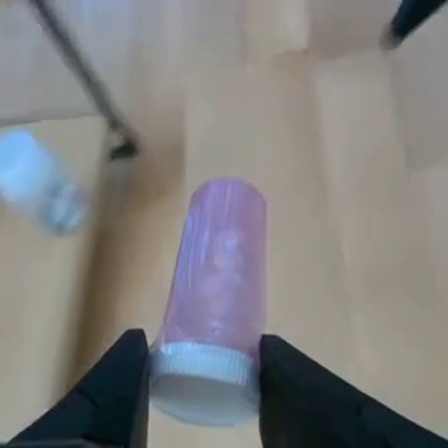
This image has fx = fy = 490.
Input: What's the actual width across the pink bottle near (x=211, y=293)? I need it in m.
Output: 0.02 meters.
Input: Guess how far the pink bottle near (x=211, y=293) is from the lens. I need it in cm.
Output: 11 centimeters.
